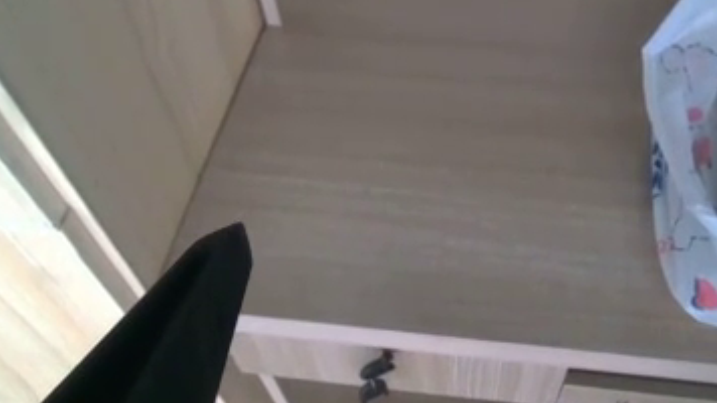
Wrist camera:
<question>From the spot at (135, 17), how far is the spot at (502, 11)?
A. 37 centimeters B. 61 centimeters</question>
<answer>A</answer>
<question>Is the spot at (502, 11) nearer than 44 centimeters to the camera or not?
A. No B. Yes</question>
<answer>A</answer>
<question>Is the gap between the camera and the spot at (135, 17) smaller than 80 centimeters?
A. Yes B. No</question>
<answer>A</answer>
